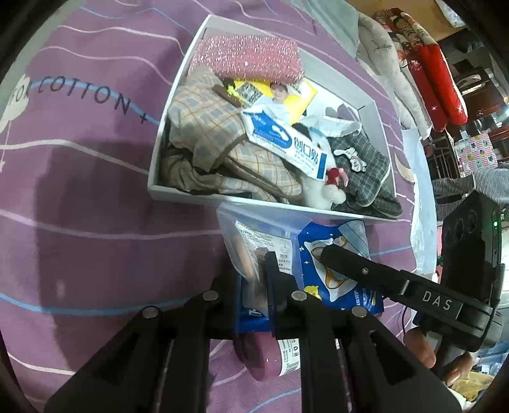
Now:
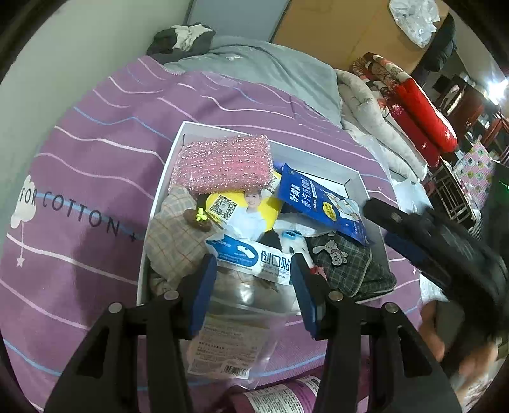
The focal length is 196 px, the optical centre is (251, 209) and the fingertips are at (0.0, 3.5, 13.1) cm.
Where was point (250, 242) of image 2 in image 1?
[284, 125]
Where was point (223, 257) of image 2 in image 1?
[258, 133]
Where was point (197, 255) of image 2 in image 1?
[231, 125]
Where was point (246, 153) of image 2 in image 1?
[276, 49]
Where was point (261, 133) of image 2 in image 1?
[288, 39]
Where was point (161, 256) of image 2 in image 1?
[191, 118]
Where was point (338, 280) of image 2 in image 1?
[357, 184]
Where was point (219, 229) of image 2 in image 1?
[249, 108]
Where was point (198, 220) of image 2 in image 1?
[229, 94]
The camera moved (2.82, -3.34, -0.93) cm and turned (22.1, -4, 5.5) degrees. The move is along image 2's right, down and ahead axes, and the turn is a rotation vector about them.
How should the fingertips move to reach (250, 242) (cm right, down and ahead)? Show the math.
Match in image 1: (284, 125)
Lens distortion: small
Corrected for the turn = (284, 125) rotated by (-22.1, 4, -5.5) degrees = (291, 202)
Disparity in x = 291 - 250 = 41 px
Pixels from centre = 291 - 251 = 40 px
Depth = (focal length · move right - pixels from centre · move ahead) / disparity = (196 · 2.82 - 40 · (-0.93)) / 41 = (552.72 - (-37.2)) / 41 = 589.92 / 41 = 14.4 cm
Right of the camera = (x - centre x) · depth / focal length = (250 - 251) · 14.4 / 196 = -0.1 cm
Down from the camera = (y - centre y) · depth / focal length = (242 - 209) · 14.4 / 196 = 2.4 cm
Offset = (right, down, depth) - fingertips = (-0.1, 2.4, 14.4) - (0.0, 3.5, 13.1) = (-0.1, -1.1, 1.3) cm
Between the fingers? no
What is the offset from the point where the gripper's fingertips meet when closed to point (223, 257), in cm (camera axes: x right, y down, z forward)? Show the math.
Match in image 1: (258, 133)
Lens distortion: too large to triangulate
Depth by eye ≈ 12.6 cm
Right of the camera ≈ -1.9 cm
Down from the camera ≈ 3.2 cm
Offset = (right, down, depth) - fingertips = (-1.9, 3.2, 12.6) - (0.0, 3.5, 13.1) = (-1.9, -0.3, -0.5) cm
Between the fingers? yes
